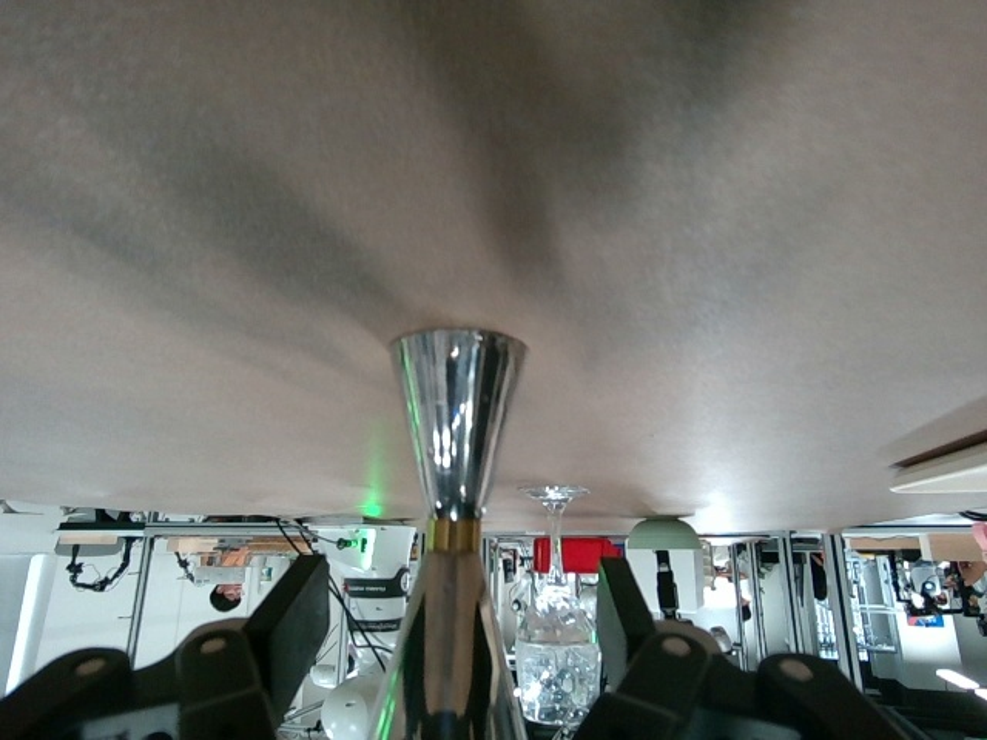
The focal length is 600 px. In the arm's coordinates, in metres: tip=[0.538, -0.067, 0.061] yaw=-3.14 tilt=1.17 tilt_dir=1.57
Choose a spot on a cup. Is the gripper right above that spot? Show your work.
Cup: at (455, 423)
Where the gripper would land: (461, 362)
Gap right in the image ≈ 0.000 m
Gap up in the image ≈ 0.015 m (measured parallel to the ground, though from here the point appears below the landing spot)
Image right, in the arm's axes = (cos(yaw), sin(yaw)) = (cos(-3.14), sin(-3.14)) = (-1.000, -0.002)
Image up, in the arm's axes = (-sin(yaw), cos(yaw)) = (0.002, -1.000)
Move = gap right × image right + gap up × image up = 0.000 × (-1.000, -0.002) + 0.015 × (0.002, -1.000) = (0.000, -0.015) m
Goal = tip + move = (0.538, -0.067) + (0.000, -0.015) = (0.538, -0.082) m
Distance to move = √(0.000² + (-0.015)²) = 0.015 m
Lined up (within 0.02 m)? 0.015 < 0.02, so yes
